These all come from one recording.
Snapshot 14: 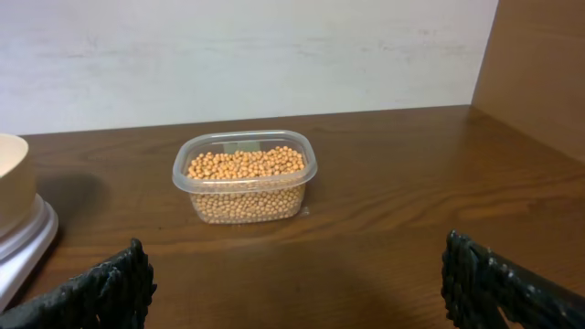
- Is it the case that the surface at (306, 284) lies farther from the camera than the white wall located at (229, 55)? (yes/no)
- no
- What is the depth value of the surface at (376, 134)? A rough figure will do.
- approximately 22 in
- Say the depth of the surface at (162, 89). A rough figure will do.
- approximately 22 in
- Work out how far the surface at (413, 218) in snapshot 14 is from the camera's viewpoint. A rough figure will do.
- approximately 14 in
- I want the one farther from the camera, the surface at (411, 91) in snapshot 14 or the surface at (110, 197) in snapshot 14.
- the surface at (411, 91) in snapshot 14
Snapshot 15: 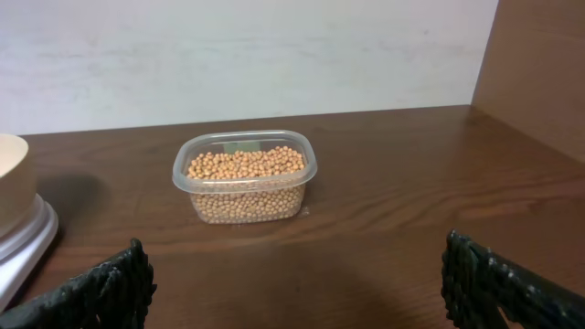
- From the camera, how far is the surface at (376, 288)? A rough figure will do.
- approximately 11 in
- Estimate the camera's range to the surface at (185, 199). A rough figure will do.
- approximately 15 in
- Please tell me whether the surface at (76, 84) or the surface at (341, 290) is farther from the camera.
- the surface at (76, 84)
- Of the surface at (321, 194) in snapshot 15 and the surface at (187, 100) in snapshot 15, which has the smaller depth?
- the surface at (321, 194) in snapshot 15
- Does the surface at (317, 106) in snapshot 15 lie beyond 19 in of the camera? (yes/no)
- yes
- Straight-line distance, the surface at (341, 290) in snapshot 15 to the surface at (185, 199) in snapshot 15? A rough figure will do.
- approximately 9 in
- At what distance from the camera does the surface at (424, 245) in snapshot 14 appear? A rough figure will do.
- approximately 13 in
